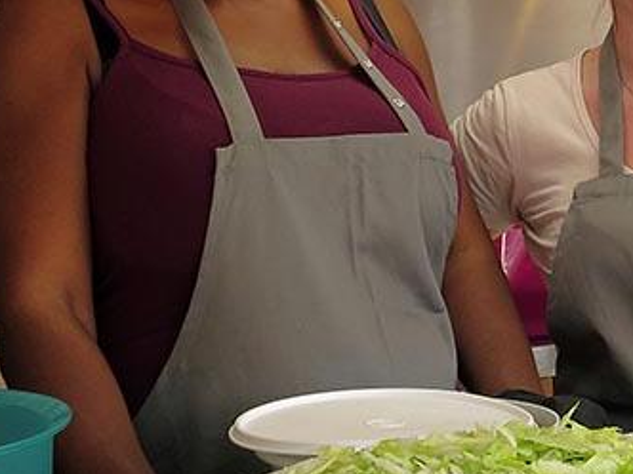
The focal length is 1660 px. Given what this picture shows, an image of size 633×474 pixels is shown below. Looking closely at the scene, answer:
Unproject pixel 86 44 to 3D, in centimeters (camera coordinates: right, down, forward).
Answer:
(-25, -21, 185)

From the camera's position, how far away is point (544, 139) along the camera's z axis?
214 centimetres

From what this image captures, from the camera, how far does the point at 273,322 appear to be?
1822 mm

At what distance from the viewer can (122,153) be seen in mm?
1822

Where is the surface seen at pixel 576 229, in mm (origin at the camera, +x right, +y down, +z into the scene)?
(322, -9, 2046)

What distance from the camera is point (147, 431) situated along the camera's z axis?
1855 mm

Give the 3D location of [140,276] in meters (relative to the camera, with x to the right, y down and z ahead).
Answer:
(-0.19, 0.04, 1.84)

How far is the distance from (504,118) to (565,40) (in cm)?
240

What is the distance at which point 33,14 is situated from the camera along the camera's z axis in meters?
1.85

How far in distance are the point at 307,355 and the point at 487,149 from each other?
51 cm

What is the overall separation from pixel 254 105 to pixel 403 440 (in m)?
0.75

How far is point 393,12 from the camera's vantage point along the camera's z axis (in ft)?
7.15

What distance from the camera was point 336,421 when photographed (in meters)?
1.39

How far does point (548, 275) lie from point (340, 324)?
0.37m

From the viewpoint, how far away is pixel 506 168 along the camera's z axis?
2.20 metres

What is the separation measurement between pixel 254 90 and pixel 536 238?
462 mm

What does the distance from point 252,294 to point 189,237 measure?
9 cm

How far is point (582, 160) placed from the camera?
212cm
